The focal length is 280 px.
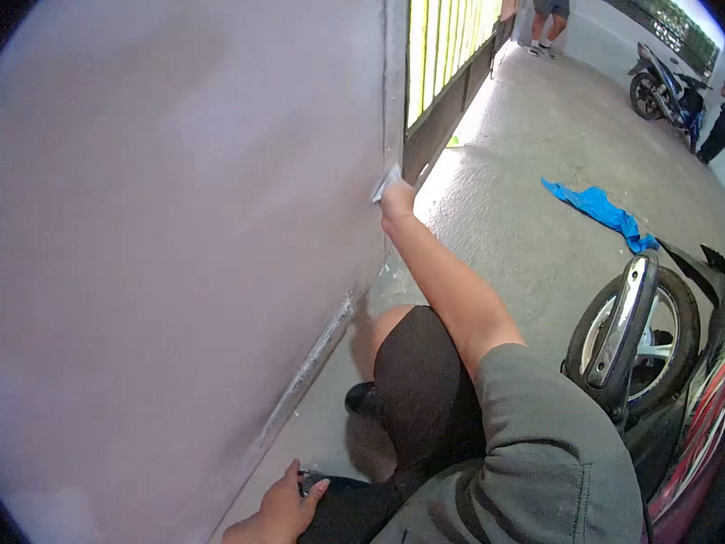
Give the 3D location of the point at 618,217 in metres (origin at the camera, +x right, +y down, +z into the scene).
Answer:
(1.221, -0.268, 0.893)

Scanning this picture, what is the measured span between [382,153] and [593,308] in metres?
0.845

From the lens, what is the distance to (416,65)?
45.4 centimetres

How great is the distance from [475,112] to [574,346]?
1.177 m

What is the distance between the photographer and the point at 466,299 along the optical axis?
0.363m

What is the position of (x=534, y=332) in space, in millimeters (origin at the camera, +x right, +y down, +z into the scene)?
(565, 199, 782)

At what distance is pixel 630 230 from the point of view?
33.34 inches

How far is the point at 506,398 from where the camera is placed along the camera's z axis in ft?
0.700

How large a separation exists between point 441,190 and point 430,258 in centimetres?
69.9

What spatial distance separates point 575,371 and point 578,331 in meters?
0.146

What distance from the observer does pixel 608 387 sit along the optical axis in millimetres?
381

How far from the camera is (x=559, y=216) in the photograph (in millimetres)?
931

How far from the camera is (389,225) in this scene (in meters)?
0.457

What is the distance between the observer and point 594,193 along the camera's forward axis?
981mm

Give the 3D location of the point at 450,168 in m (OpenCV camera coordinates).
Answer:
(0.353, -0.418, 1.041)

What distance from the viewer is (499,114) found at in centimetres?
122.2
